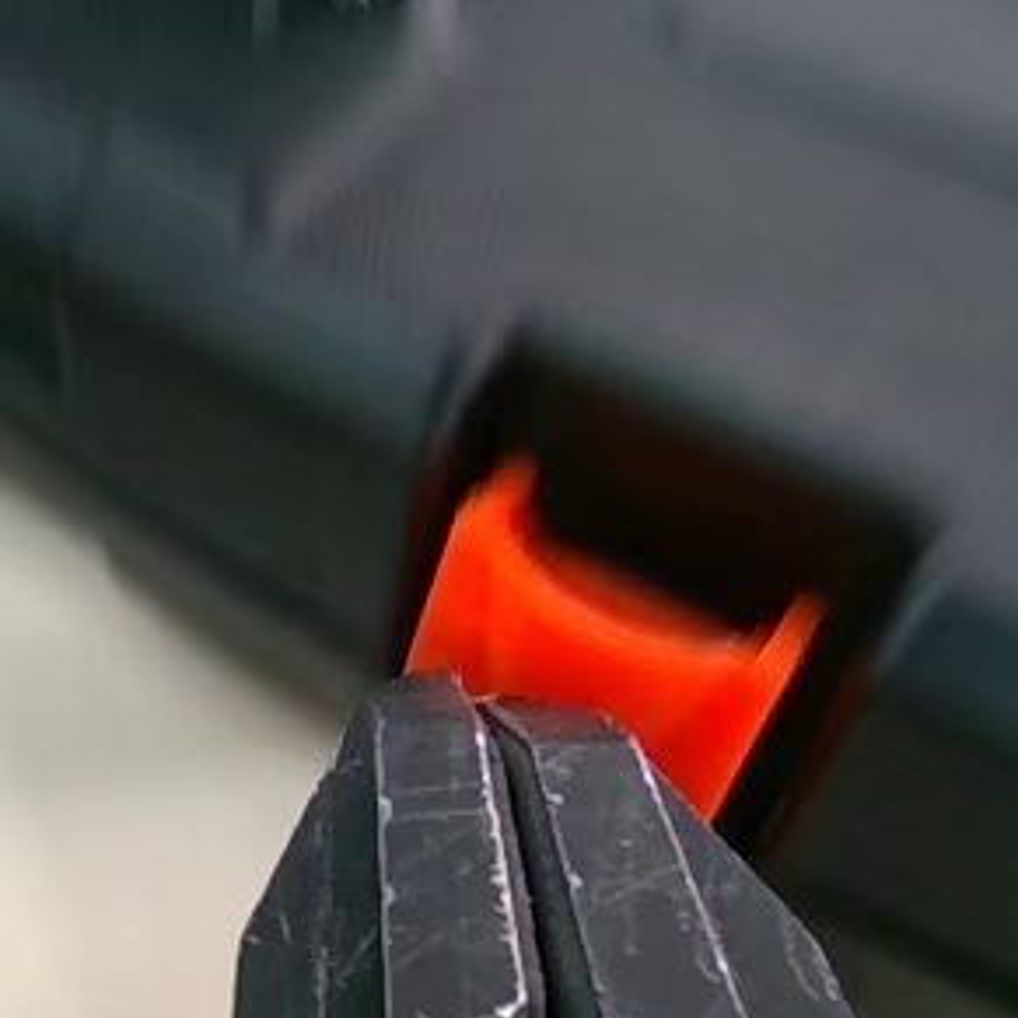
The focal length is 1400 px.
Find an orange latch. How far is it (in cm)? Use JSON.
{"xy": [592, 617], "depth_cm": 10.2}
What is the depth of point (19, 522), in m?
0.16
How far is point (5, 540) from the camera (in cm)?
16.3
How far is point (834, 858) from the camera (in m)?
0.11
